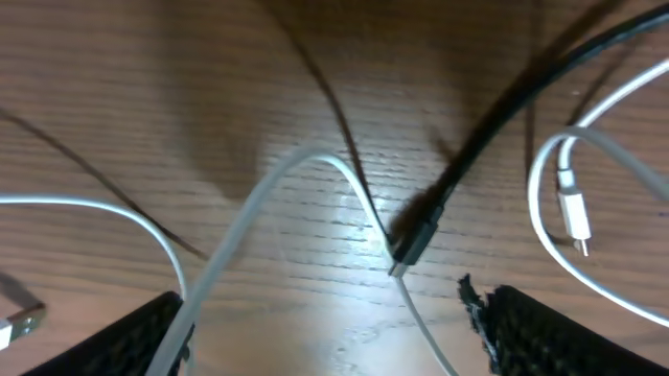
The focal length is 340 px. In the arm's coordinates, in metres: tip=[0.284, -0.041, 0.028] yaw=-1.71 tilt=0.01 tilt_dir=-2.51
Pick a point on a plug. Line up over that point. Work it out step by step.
Plug: pixel (412, 245)
Going straight down, the gripper lands at: (334, 228)
Gap right in the image ≈ 0.030 m
Gap up in the image ≈ -0.004 m
Image right, in the arm's axes = (cos(yaw), sin(yaw)) = (cos(-1.71), sin(-1.71)) = (-0.139, -0.990)
Image up, in the arm's axes = (-sin(yaw), cos(yaw)) = (0.990, -0.139)
Move = gap right * image right + gap up * image up = 0.030 * (-0.139, -0.990) + (-0.004) * (0.990, -0.139) = (-0.008, -0.029) m
New position = tip + move = (0.284, -0.041) + (-0.008, -0.029) = (0.276, -0.070) m
Length of the move = sqrt((-0.008)^2 + (-0.029)^2) = 0.030 m
Lined up to begin with (within 0.02 m)? 0.030 >= 0.02, so no
